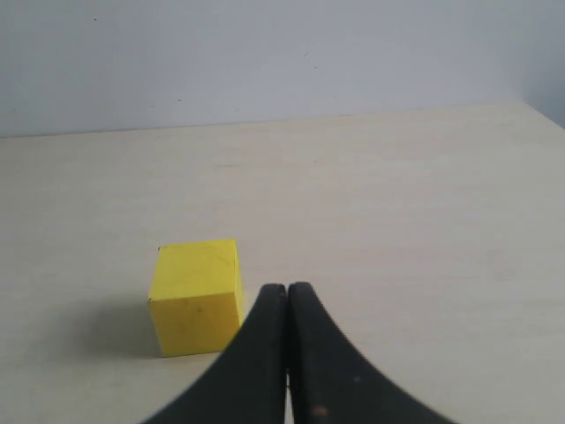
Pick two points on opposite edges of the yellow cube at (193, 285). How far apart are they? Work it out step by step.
Physical size ≈ 7.9 cm
Endpoints: (189, 242), (201, 352)
Size in pixels = √((201 - 189)² + (352 - 242)²) = 111 px
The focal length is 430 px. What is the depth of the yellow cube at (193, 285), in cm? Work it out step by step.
Distance from the camera = focal length · physical size / size in pixels = 430 · 7.9 / 111 = 30.6 cm
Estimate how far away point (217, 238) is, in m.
0.42
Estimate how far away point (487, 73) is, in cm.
65.8
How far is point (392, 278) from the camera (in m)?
0.36
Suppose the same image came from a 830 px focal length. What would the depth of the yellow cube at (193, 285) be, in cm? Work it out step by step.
Distance from the camera = focal length · physical size / size in pixels = 830 · 7.9 / 111 = 59.1 cm
